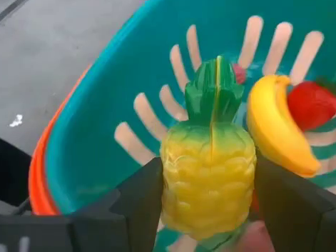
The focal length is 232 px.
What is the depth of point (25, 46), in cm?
140.5
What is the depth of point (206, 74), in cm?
9.5
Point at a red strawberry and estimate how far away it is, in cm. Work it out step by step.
Location: (312, 103)
Endpoints: (300, 83), (325, 123)
Size in pixels = sqrt((325 - 300)^2 + (123 - 83)^2) = 47 px
True size ≈ 3.6 cm
Distance from the camera = focal length * true size / size in pixels = 232 * 3.6 / 47 = 17.8 cm
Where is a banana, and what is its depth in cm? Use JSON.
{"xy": [275, 131], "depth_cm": 16.1}
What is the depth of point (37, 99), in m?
1.194
